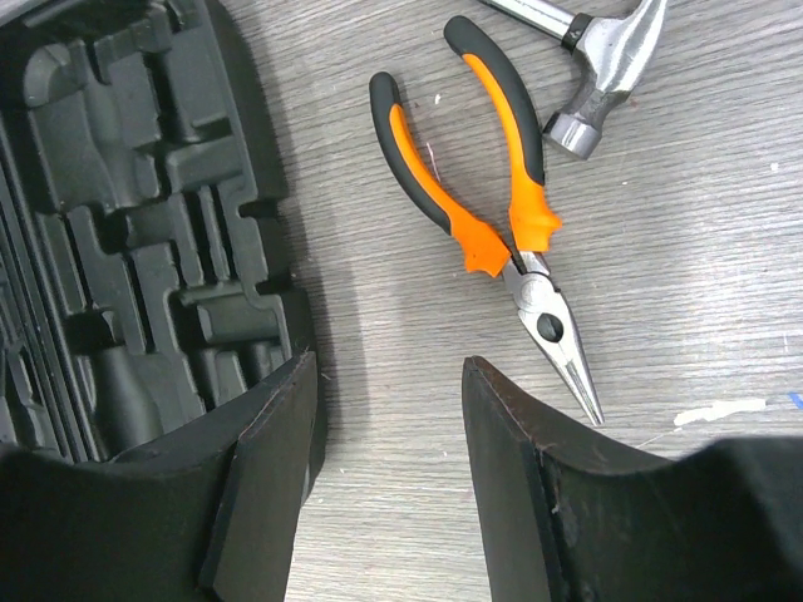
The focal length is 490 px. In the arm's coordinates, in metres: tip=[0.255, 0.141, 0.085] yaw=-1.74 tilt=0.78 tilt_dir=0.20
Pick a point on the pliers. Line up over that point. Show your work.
Pliers: pixel (545, 312)
Going straight down, the gripper lands at: (446, 322)
Error right in the image ~ 0.042 m
Error up in the image ~ 0.008 m
Image right, in the arm's axes = (cos(yaw), sin(yaw)) = (cos(-1.74), sin(-1.74)) = (-0.168, -0.986)
Image up, in the arm's axes = (-sin(yaw), cos(yaw)) = (0.986, -0.168)
Move = error right * image right + error up * image up = 0.042 * (-0.168, -0.986) + 0.008 * (0.986, -0.168) = (0.001, -0.043) m
Target = tip + move = (0.255, 0.141) + (0.001, -0.043) = (0.256, 0.098) m
Length of the move = sqrt(0.001**2 + (-0.043)**2) = 0.043 m
Lined up before moving (within 0.02 m)? 0.043 >= 0.02, so no
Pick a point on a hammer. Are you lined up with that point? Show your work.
Hammer: pixel (611, 49)
Going straight down, the gripper lands at: (446, 322)
Error right in the image ~ 0.060 m
Error up in the image ~ 0.101 m
Image right, in the arm's axes = (cos(yaw), sin(yaw)) = (cos(-1.74), sin(-1.74)) = (-0.168, -0.986)
Image up, in the arm's axes = (-sin(yaw), cos(yaw)) = (0.986, -0.168)
Move = error right * image right + error up * image up = 0.060 * (-0.168, -0.986) + 0.101 * (0.986, -0.168) = (0.090, -0.076) m
Target = tip + move = (0.255, 0.141) + (0.090, -0.076) = (0.345, 0.065) m
Length of the move = sqrt(0.090**2 + (-0.076)**2) = 0.118 m
Lined up (within 0.02 m)? 0.118 >= 0.02, so no
